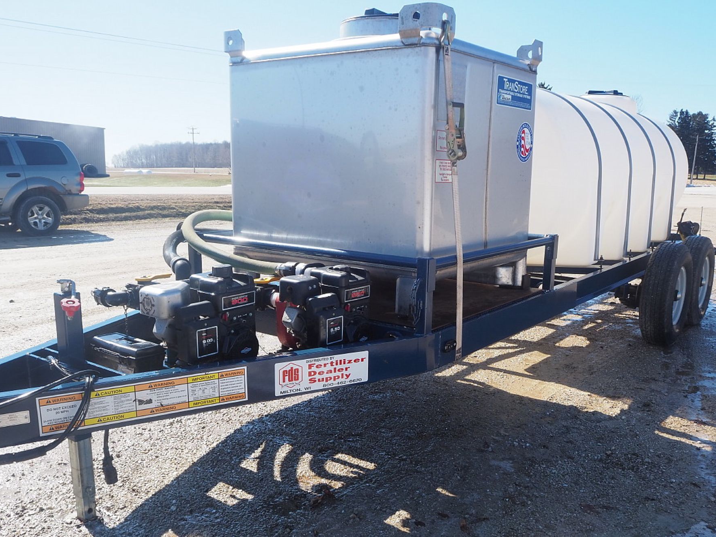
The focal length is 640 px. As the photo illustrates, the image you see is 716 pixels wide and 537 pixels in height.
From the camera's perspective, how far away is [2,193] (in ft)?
41.5

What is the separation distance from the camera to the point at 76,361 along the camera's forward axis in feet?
9.64

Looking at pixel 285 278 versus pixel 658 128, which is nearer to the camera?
pixel 285 278

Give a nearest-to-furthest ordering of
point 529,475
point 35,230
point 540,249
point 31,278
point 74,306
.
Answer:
point 74,306 → point 529,475 → point 540,249 → point 31,278 → point 35,230

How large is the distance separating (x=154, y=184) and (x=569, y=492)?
44.5 meters

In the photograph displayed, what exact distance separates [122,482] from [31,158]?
11708 mm

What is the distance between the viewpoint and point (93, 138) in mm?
56049

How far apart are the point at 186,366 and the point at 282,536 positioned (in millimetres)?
874

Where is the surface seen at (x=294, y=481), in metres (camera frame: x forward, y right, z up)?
(3.37, -0.33, -1.12)

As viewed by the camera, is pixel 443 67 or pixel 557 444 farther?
pixel 557 444

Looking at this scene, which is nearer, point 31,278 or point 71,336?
point 71,336

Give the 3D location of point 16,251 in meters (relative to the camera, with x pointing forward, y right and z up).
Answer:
(11.14, -5.90, 0.30)

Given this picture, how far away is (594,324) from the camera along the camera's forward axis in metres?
6.94

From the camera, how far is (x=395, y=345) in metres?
3.13

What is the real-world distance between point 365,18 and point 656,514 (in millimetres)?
3141

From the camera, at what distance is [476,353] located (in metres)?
5.72

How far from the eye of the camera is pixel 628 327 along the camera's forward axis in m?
6.76

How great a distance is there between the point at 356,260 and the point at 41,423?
5.75 ft

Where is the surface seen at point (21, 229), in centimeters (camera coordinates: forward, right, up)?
(1311, -685, 78)

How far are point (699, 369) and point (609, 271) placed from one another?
1.16 m

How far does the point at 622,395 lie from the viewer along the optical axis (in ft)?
15.6

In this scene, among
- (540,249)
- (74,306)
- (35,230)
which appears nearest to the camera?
(74,306)

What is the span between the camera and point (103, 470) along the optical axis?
3.01 meters
